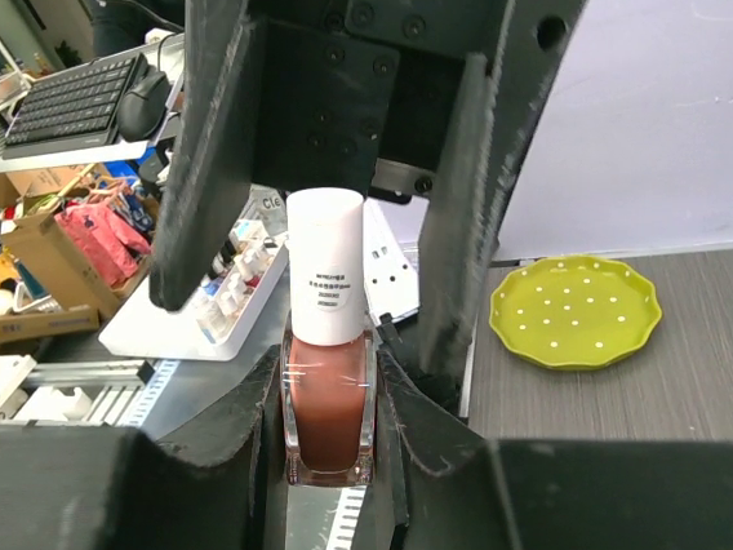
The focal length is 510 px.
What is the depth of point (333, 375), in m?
0.105
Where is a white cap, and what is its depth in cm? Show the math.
Location: (323, 214)
Edge pixels: (324, 189), (327, 345)
Span in pixels = sqrt((327 - 324)^2 + (345 - 189)^2) = 156 px
Real span ≈ 3.2 cm
Depth = focal length * real span / span in pixels = 510 * 3.2 / 156 = 10.5 cm
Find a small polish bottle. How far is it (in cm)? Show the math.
Location: (329, 350)
Edge pixels: (328, 189), (328, 486)
Span in pixels = 486 - 189 = 297 px
Real span ≈ 6.5 cm
Depth = focal length * real span / span in pixels = 510 * 6.5 / 297 = 11.2 cm
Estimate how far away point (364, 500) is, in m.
0.537
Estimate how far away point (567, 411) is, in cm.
54.2
